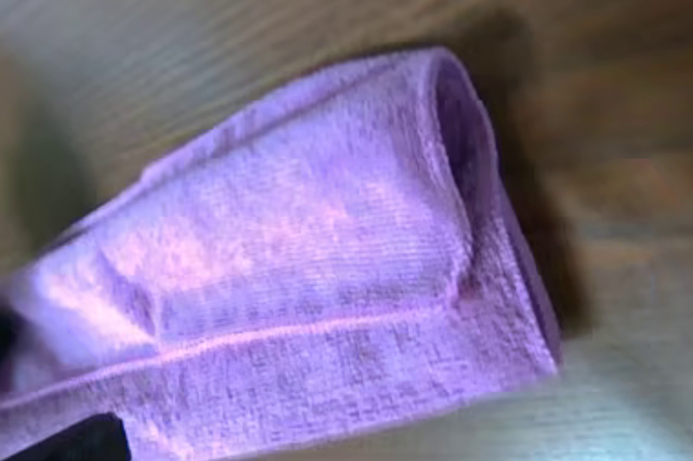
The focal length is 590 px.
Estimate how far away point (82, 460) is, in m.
0.08
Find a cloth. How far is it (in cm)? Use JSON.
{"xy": [290, 301], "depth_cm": 18.6}
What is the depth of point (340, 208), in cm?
16.2
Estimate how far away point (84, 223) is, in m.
0.26
